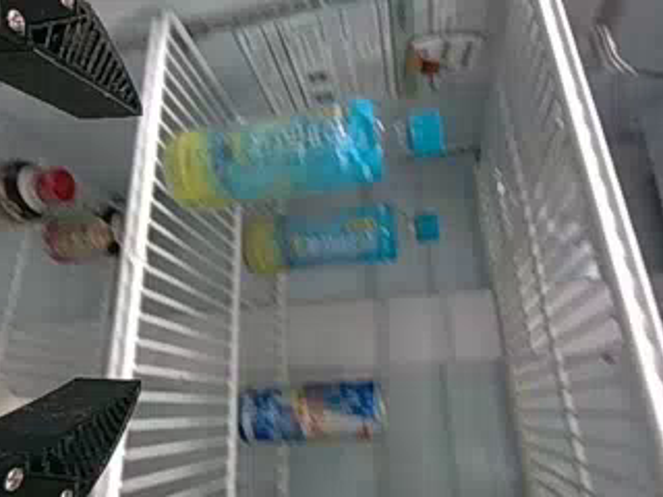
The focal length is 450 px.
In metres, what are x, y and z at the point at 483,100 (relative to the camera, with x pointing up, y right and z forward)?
(0.169, 0.172, 0.520)

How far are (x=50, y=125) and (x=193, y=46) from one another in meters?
0.24

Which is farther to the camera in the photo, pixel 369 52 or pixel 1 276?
pixel 1 276

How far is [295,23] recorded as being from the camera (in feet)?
1.33

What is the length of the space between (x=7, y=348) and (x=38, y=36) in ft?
1.67

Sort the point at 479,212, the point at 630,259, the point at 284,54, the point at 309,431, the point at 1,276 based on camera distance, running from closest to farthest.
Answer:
1. the point at 630,259
2. the point at 309,431
3. the point at 284,54
4. the point at 1,276
5. the point at 479,212

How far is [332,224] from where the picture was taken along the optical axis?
465 millimetres

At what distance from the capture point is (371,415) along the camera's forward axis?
39.2 cm

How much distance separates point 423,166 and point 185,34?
1.219 ft

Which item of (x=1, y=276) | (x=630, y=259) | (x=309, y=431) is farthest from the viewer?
(x=1, y=276)

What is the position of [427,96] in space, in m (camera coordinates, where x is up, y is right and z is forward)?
(0.171, 0.107, 0.509)

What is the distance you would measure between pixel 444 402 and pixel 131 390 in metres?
0.46

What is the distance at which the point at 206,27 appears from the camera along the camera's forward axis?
1.315 ft

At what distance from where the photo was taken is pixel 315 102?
51.0 centimetres

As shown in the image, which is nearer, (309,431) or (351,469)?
(309,431)

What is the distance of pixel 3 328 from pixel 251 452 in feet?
1.09

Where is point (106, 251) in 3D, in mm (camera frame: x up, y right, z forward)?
(-4, -282, 547)

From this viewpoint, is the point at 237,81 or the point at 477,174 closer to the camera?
the point at 237,81

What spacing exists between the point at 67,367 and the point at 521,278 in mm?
598

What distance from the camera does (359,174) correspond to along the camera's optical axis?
1.045ft

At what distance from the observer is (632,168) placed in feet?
1.90

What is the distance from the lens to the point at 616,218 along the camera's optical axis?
237 mm

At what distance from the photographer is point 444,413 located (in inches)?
21.41
